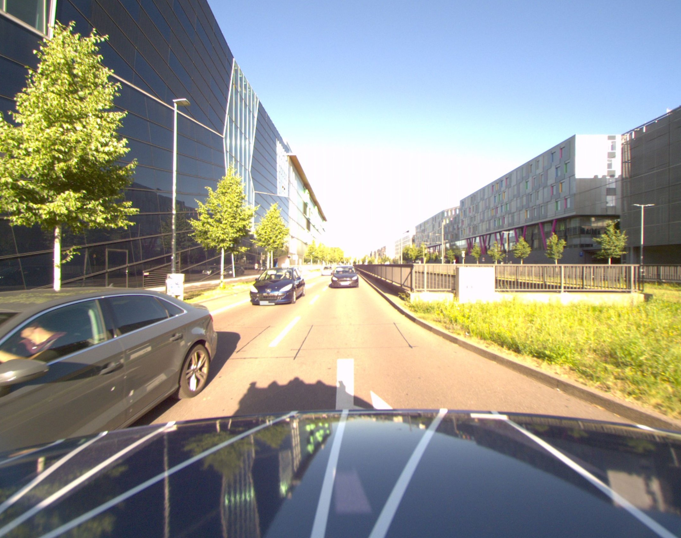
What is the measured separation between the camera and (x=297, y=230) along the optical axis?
65.3m

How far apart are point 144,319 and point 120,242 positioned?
49.2 ft

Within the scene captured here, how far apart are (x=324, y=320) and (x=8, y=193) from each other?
766 cm

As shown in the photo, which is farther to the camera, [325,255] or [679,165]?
[325,255]

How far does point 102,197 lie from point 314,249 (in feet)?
171

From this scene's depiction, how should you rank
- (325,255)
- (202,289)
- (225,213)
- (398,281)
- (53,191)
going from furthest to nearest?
(325,255) → (202,289) → (225,213) → (398,281) → (53,191)

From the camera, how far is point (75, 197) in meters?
7.82

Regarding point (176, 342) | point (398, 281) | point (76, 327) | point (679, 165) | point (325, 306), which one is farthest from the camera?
point (679, 165)

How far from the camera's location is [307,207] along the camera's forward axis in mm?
79213

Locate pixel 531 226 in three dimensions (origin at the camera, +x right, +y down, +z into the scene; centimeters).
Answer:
(4982, -1108, 7443)

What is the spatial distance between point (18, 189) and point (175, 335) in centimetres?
610

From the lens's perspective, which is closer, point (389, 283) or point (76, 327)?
point (76, 327)

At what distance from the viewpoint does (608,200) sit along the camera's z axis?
5685 cm

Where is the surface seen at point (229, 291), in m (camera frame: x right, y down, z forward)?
(-6.64, 1.32, 17.50)

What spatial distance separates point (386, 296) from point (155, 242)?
1450 centimetres

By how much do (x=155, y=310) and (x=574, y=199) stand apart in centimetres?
7517

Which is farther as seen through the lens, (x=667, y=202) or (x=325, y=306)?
(x=667, y=202)

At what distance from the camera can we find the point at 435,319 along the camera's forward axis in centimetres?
750

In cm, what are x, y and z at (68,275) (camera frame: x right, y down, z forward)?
(-1143, 29, 1241)

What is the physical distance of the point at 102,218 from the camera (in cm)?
807

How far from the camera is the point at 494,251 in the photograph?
67.6 m

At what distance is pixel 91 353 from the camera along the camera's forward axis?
233 cm

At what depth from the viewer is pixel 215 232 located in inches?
656
